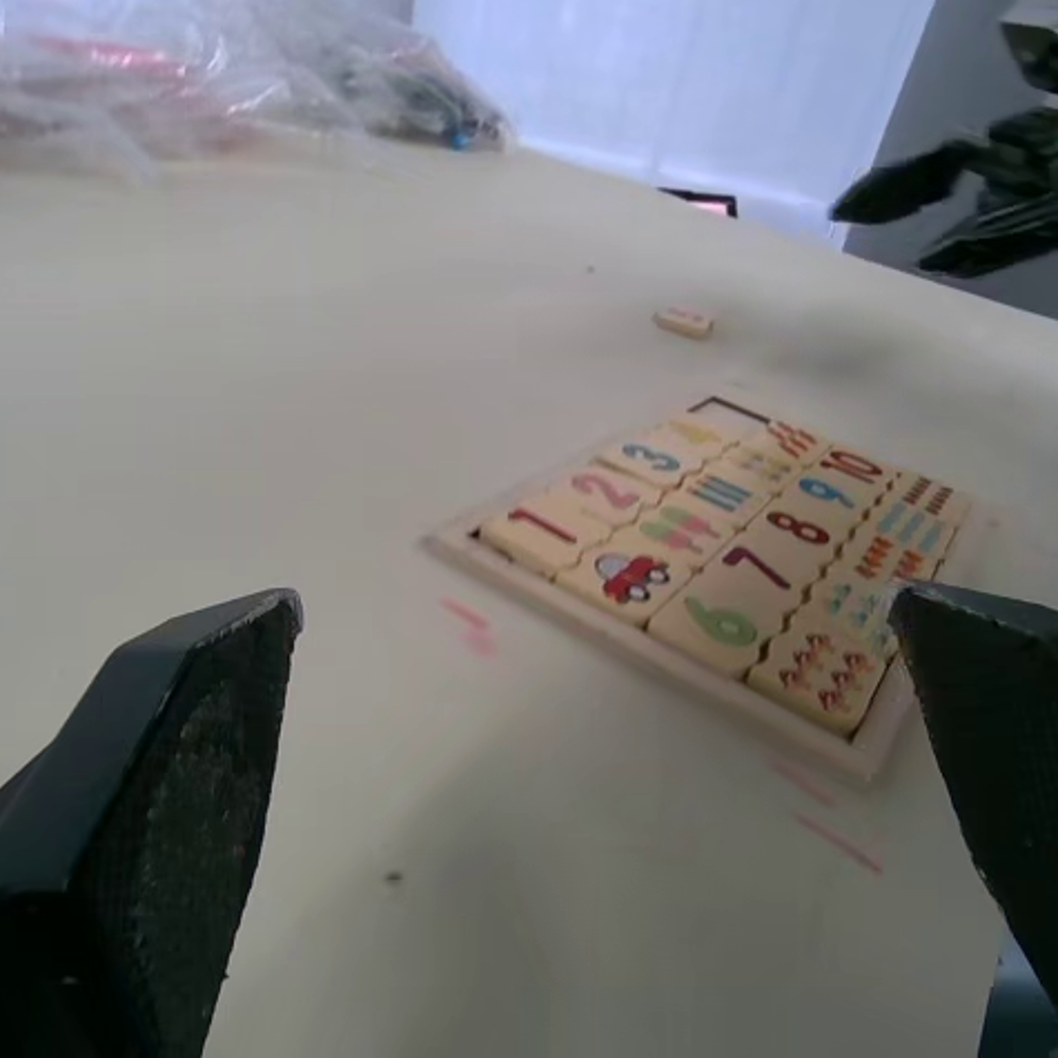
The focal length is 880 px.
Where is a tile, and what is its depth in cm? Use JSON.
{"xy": [620, 578], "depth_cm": 24.2}
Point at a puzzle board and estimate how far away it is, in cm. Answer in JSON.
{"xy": [729, 544], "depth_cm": 27.2}
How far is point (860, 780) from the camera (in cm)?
19.6
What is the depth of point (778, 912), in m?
0.161
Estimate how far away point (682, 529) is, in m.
0.274
